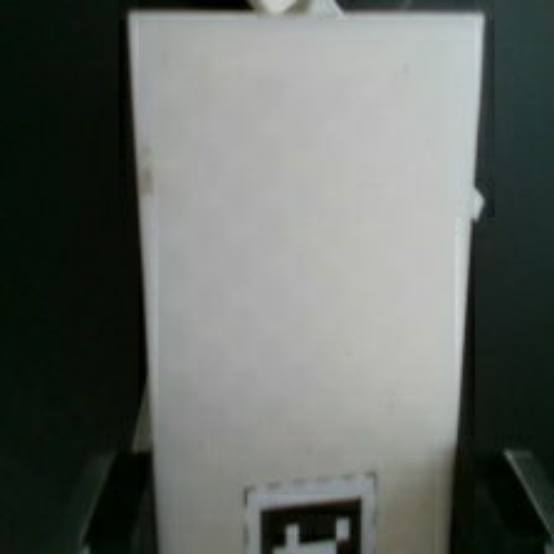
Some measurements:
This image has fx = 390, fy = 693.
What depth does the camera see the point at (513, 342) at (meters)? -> Roughly 0.278 m.
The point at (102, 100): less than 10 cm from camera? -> No.
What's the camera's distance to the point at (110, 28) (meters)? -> Roughly 0.203 m.
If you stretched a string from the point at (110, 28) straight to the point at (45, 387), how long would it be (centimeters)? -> Roughly 12.1 cm.
